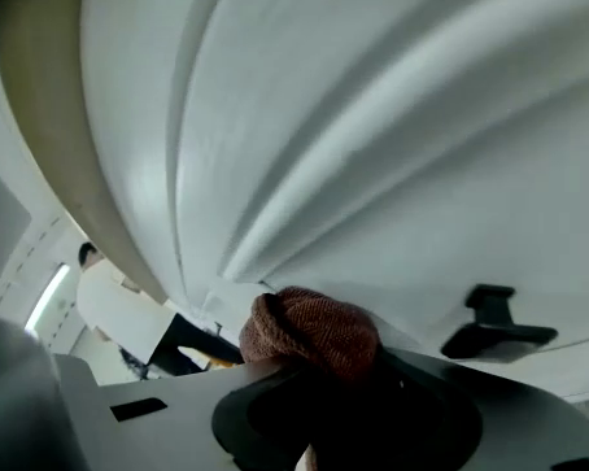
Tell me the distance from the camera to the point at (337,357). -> around 84 mm
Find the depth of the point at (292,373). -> around 78 mm
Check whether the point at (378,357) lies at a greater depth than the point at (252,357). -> no
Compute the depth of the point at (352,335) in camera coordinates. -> around 89 mm
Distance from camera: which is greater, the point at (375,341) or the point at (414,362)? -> the point at (375,341)
